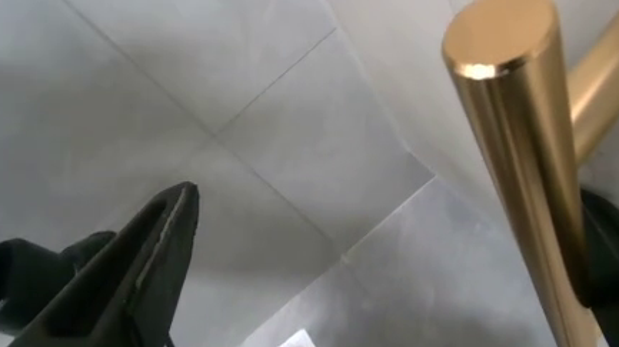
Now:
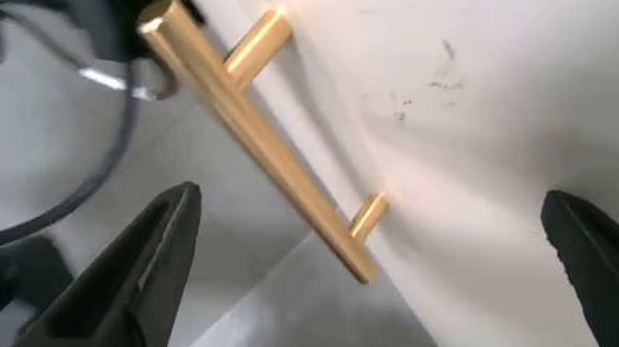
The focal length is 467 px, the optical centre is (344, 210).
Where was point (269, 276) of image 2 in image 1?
[342, 261]
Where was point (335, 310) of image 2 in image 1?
[413, 306]
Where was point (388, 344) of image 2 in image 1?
out of view
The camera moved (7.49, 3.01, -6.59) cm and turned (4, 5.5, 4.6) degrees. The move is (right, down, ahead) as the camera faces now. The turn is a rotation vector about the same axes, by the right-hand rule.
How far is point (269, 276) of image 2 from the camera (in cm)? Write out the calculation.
Same point in image 1: (342, 261)
Lens distortion: small
Corrected for the turn = (342, 261) rotated by (-4, -5.5, -4.6) degrees = (302, 296)
Parallax in x = 302 - 269 = 33 px
Pixels from centre = 302 - 344 = -42 px
Depth = (focal length * move right - pixels from centre * move ahead) / parallax = (467 * 7.49 - (-42) * (-6.59)) / 33 = (3497.83 - 276.78) / 33 = 3221.05 / 33 = 97.6 cm
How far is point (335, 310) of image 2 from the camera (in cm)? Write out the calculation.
Same point in image 1: (413, 306)
Lens distortion: small
Corrected for the turn = (413, 306) rotated by (-4, -5.5, -4.6) degrees = (377, 335)
Parallax in x = 377 - 335 = 42 px
Pixels from centre = 377 - 344 = 33 px
Depth = (focal length * move right - pixels from centre * move ahead) / parallax = (467 * 7.49 - 33 * (-6.59)) / 42 = (3497.83 - (-217.47)) / 42 = 3715.3 / 42 = 88.5 cm
